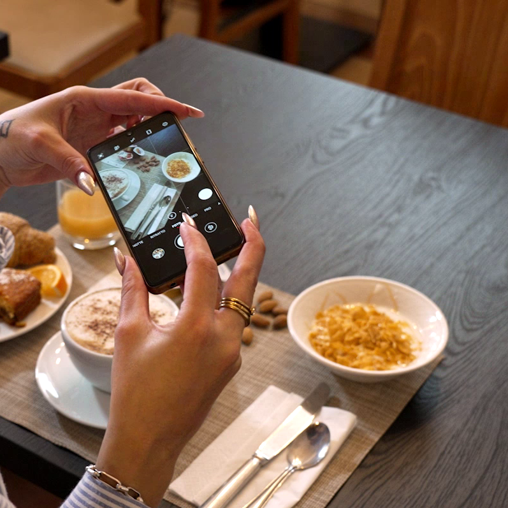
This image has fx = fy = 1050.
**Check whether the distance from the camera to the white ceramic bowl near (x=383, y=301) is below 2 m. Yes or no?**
yes

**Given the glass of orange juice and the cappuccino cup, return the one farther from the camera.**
glass of orange juice

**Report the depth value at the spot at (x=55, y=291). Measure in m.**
1.094

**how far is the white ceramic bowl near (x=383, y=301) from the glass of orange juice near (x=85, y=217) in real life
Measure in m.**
0.336

